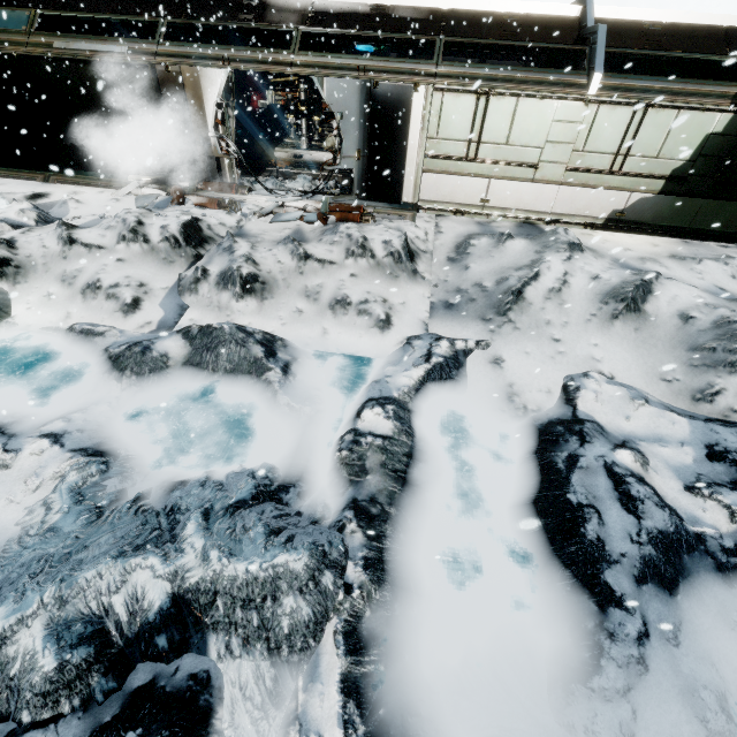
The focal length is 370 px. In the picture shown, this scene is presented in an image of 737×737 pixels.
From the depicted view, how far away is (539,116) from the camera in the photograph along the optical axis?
8852 millimetres

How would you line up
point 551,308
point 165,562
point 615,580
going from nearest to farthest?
1. point 165,562
2. point 615,580
3. point 551,308

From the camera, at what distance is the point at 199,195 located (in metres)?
9.76

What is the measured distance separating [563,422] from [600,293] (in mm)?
3493

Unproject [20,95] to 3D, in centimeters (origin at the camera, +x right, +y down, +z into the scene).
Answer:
(-959, -753, 1014)

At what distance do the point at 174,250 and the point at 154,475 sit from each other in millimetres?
5380

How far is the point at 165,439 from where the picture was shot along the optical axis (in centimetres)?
538

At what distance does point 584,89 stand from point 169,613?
12.4 meters

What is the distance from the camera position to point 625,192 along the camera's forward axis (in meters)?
9.57

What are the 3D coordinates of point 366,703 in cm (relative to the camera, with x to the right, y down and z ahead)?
(-1, 278, 306)

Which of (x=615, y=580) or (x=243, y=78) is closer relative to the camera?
(x=615, y=580)

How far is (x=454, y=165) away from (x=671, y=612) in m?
9.90

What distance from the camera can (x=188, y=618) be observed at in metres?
3.29

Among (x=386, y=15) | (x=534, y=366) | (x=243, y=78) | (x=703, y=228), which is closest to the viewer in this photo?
(x=534, y=366)

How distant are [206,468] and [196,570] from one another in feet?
5.87

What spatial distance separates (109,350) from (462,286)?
22.6 feet

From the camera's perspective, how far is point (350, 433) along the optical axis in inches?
201

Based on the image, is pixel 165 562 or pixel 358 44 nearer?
pixel 165 562

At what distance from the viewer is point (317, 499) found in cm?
459

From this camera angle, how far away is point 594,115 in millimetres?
8695

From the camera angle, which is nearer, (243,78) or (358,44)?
(358,44)

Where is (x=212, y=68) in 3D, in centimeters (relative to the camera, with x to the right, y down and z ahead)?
(-370, -711, 873)

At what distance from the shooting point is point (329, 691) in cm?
305
